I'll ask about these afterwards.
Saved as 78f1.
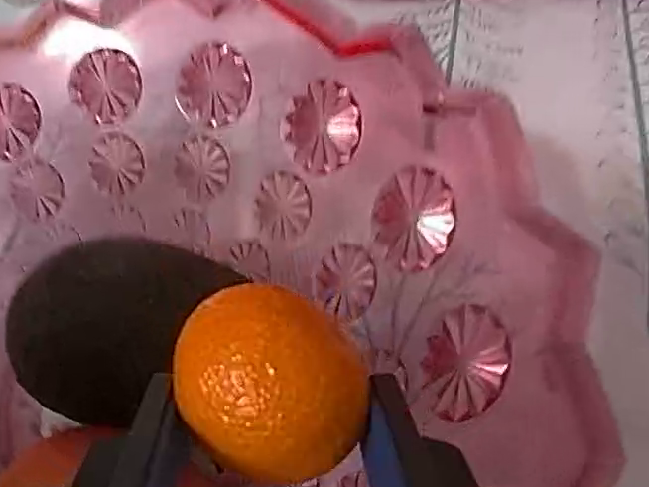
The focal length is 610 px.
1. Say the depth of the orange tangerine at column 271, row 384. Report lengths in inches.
The estimated depth of the orange tangerine at column 271, row 384 from the camera is 4 inches.
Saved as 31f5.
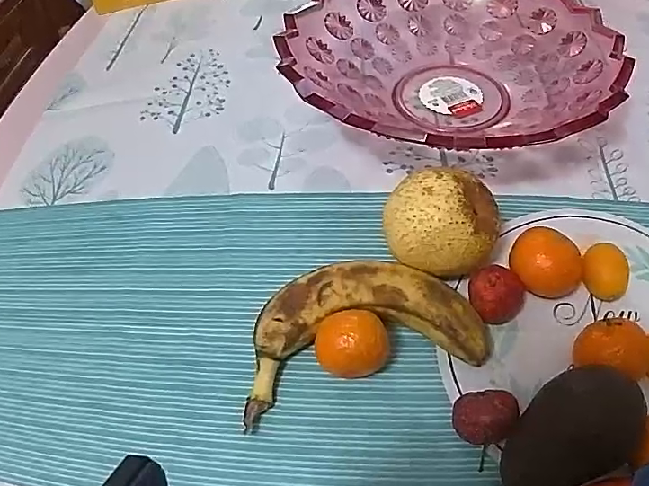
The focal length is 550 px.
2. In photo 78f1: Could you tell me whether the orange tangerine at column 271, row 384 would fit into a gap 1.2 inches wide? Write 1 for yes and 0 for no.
0
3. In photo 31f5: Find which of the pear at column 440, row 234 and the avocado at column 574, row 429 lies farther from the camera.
Looking at the pear at column 440, row 234 and the avocado at column 574, row 429, the one further back is the pear.
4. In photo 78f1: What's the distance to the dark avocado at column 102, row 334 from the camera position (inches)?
In camera coordinates, the dark avocado at column 102, row 334 has a depth of 6 inches.
